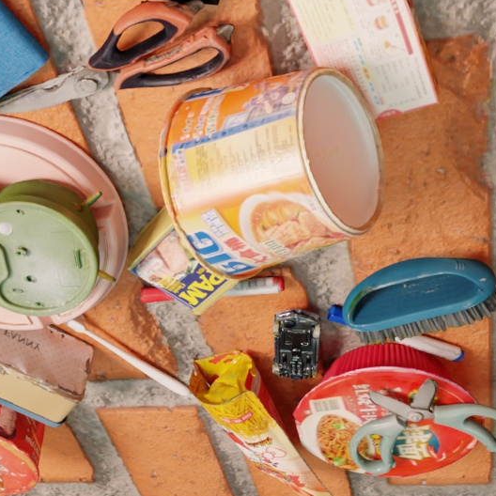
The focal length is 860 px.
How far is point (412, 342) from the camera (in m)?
0.854
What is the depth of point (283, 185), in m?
0.575
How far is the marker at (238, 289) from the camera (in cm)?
84.9
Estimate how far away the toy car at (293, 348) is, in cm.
88.0
